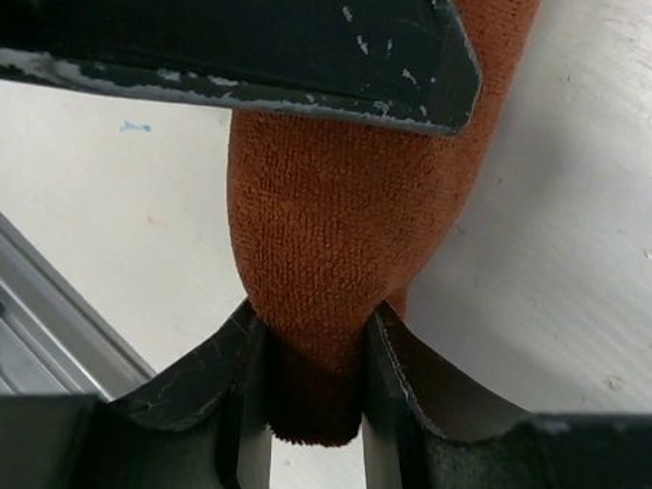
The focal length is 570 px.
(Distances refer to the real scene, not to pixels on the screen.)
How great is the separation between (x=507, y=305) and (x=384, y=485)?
8.3 centimetres

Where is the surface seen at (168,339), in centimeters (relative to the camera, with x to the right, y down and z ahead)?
(-6.4, 3.8, 22.9)

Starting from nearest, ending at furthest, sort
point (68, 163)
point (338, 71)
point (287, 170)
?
1. point (338, 71)
2. point (287, 170)
3. point (68, 163)

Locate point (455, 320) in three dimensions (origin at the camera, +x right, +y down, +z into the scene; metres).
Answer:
(0.039, 0.023, 0.170)

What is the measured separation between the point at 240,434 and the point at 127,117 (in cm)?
17.4

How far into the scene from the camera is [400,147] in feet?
0.372

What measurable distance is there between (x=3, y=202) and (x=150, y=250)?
96 millimetres

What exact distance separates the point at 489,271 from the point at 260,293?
0.073m

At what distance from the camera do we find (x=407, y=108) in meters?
0.094

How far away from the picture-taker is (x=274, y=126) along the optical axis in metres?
0.114

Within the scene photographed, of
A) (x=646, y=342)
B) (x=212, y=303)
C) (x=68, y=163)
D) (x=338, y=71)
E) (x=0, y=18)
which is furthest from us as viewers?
(x=68, y=163)

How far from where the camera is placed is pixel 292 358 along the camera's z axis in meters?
0.124

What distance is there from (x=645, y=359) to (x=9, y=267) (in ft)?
0.871

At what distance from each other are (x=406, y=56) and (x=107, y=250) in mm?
183

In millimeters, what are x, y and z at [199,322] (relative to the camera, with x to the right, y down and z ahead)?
(-49, 30, 219)

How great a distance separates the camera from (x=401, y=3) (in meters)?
0.087

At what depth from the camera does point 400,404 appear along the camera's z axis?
78 millimetres

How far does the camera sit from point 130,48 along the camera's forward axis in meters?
0.069

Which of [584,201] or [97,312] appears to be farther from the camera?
[97,312]

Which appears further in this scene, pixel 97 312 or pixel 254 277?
pixel 97 312

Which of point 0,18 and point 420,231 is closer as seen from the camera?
point 0,18

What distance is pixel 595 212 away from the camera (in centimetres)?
14.8

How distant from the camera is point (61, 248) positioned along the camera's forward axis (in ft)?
0.825
